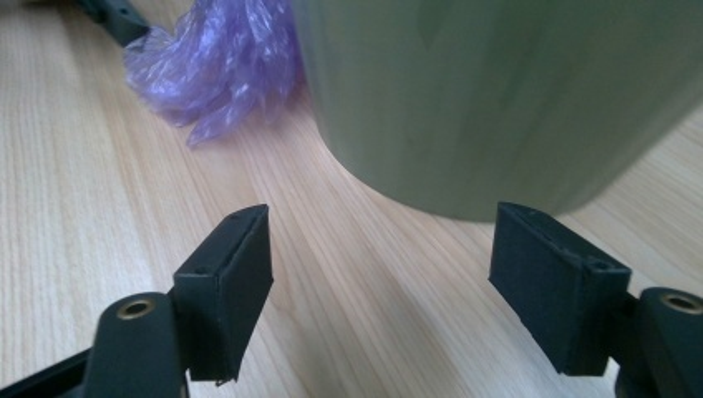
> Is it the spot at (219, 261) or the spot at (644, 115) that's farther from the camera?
spot at (644, 115)
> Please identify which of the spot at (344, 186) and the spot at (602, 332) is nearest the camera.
spot at (602, 332)
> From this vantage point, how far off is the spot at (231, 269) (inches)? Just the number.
2.6
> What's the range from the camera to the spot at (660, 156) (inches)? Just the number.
6.8
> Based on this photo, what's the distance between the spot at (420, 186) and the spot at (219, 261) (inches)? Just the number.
3.6
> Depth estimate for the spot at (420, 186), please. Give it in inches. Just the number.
5.5
